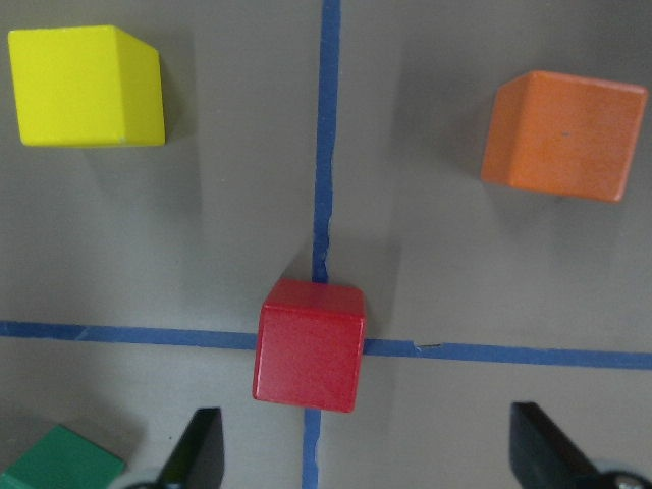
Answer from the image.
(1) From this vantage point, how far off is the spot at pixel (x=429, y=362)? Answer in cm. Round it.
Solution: The spot at pixel (x=429, y=362) sits about 27 centimetres away.
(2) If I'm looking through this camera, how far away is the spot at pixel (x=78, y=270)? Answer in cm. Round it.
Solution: I'd say 27 centimetres.
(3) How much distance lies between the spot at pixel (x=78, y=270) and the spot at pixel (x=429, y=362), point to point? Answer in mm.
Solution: It's about 206 millimetres.
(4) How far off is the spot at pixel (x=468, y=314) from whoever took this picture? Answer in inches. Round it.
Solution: Somewhere near 10 inches.
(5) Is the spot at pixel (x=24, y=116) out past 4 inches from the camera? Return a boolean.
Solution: true
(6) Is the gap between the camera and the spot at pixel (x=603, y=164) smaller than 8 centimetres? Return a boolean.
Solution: false
